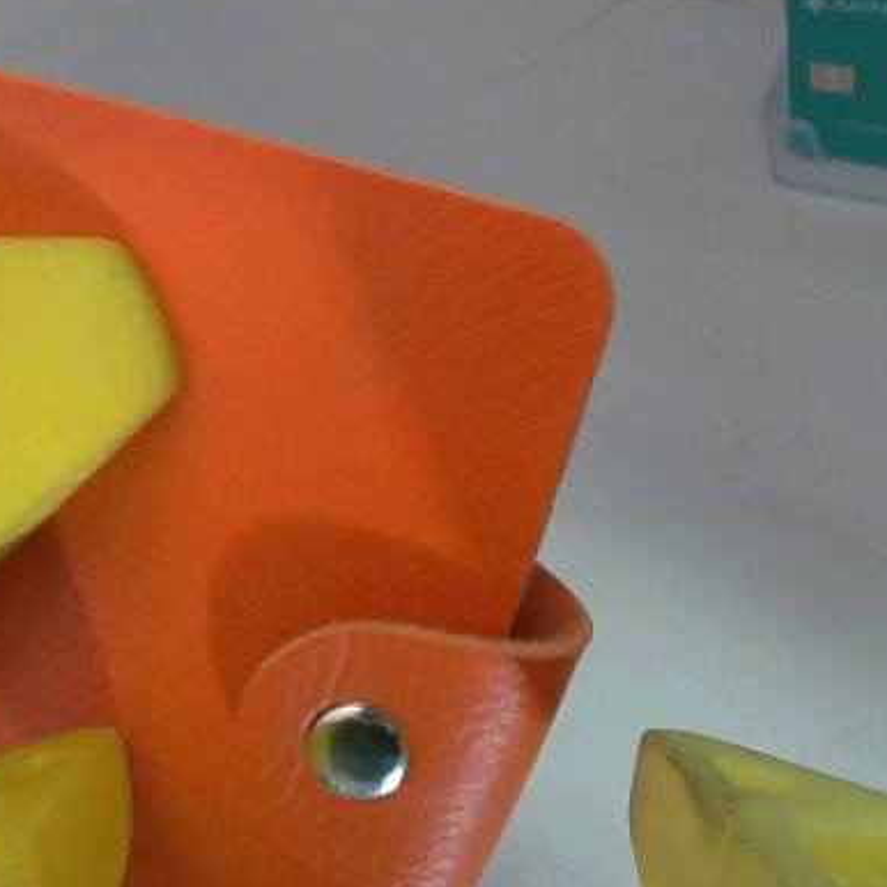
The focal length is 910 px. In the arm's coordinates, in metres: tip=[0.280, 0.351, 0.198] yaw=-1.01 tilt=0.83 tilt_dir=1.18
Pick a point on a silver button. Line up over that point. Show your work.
Silver button: pixel (355, 743)
Spot straight below the gripper: (380, 773)
Error right in the picture ≈ 0.006 m (as if seen from straight overhead; perspective puts the point's pixel left of the landing spot)
Error up in the picture ≈ 0.006 m
Picture right, in the arm's axes = (cos(yaw), sin(yaw)) = (cos(-1.01), sin(-1.01)) = (0.532, -0.847)
Picture up, in the arm's axes = (-sin(yaw), cos(yaw)) = (0.847, 0.532)
Move = error right × picture right + error up × picture up = 0.006 × (0.532, -0.847) + 0.006 × (0.847, 0.532) = (0.008, -0.002) m
New position = tip + move = (0.280, 0.351) + (0.008, -0.002) = (0.288, 0.349) m
Distance to move = √(0.008² + (-0.002)²) = 0.008 m
Lined up before moving (within 0.02 m)? 0.008 < 0.02, so yes
